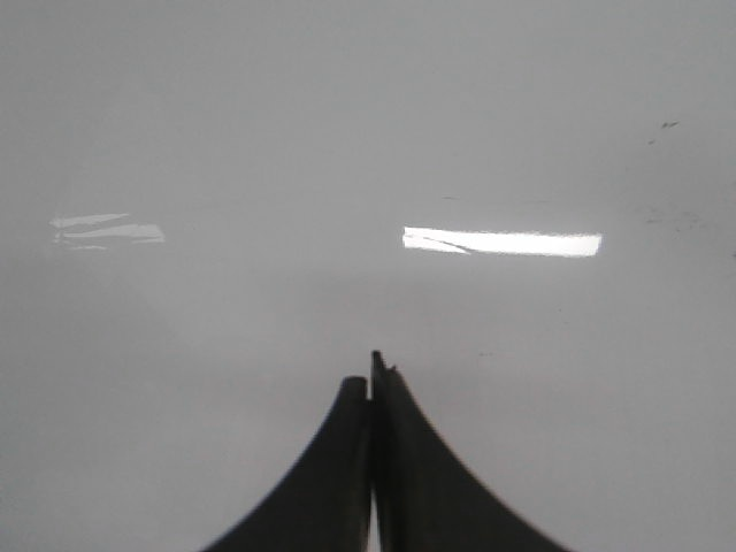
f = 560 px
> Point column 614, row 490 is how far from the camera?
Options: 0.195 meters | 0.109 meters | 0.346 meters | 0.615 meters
0.346 meters
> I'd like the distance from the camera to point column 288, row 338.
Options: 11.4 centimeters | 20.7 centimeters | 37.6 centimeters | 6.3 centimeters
37.6 centimeters
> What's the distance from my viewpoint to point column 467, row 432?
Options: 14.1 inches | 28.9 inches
14.1 inches
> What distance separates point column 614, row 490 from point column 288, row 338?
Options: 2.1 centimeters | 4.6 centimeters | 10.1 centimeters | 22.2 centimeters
22.2 centimeters
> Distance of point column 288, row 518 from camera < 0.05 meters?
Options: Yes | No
No
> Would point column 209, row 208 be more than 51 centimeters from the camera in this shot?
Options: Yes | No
No
